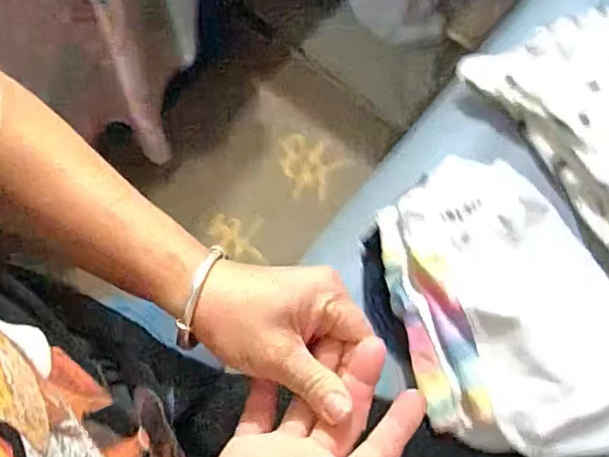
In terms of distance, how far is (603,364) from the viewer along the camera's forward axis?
63.7cm

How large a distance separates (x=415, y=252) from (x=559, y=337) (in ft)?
0.593

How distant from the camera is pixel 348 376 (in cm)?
29.8

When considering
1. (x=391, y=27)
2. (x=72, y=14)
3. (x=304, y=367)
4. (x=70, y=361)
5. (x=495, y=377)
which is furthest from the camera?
(x=391, y=27)

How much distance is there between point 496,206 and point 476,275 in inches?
3.23

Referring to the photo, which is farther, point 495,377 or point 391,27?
point 391,27

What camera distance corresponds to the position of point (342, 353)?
306mm

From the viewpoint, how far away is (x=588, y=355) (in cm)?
63.9

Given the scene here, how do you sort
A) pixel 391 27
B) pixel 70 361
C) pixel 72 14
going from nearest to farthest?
1. pixel 70 361
2. pixel 72 14
3. pixel 391 27

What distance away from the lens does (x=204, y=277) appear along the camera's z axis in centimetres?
30.6

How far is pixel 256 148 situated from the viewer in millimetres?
1374

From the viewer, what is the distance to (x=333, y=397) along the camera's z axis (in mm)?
288

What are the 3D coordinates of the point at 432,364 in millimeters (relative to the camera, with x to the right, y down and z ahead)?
(140, 152, 638)

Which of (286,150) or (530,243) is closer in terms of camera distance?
(530,243)

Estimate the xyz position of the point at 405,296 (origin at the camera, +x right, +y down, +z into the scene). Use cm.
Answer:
(11.0, 7.7, 64.6)

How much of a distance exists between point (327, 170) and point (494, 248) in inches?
30.13

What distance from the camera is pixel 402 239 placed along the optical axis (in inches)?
25.23

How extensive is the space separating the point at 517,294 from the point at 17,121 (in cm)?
51.8

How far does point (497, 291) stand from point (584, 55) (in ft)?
1.140

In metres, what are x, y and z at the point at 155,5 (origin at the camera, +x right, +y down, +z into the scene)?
(-0.220, -0.321, 0.873)

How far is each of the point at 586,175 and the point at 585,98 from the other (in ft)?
0.378

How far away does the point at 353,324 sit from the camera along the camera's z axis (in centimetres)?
30.6

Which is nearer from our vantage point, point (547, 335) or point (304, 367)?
point (304, 367)
